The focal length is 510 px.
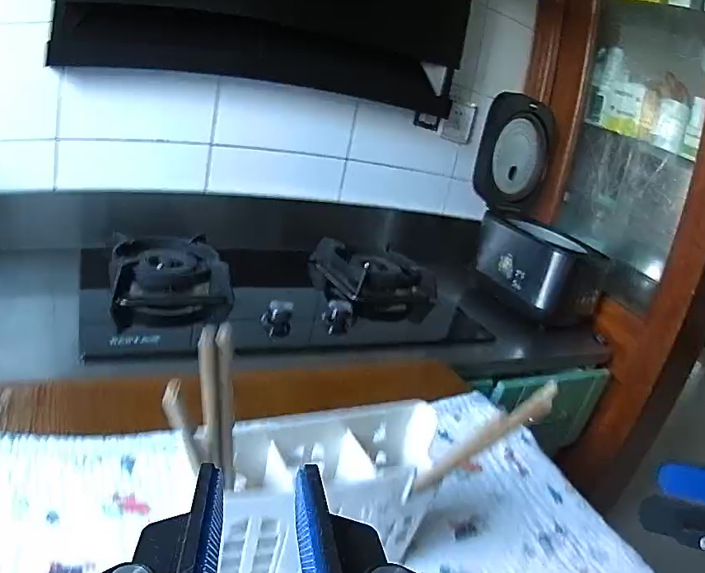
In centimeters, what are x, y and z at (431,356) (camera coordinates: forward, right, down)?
(85.8, 13.6, 11.6)

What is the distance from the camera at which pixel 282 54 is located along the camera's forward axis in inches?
38.21

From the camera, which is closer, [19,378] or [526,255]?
[19,378]

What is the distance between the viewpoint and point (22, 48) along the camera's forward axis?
76.5 centimetres

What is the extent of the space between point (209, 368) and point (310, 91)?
996 mm

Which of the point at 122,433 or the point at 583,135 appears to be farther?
the point at 583,135

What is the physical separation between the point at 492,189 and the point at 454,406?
2.290ft

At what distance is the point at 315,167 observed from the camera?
1176mm

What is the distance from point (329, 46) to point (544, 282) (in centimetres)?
67.7

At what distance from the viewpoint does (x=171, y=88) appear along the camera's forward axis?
3.114ft

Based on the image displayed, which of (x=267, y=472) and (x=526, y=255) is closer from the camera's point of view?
(x=267, y=472)

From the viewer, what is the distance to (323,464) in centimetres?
36.5

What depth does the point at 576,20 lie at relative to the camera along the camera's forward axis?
3.872 feet

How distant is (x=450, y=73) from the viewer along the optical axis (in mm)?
1155

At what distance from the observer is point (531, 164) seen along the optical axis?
1260 millimetres

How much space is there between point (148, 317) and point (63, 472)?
1.212 feet

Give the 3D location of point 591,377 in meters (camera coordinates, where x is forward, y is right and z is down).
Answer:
(1.054, 0.551, 0.185)
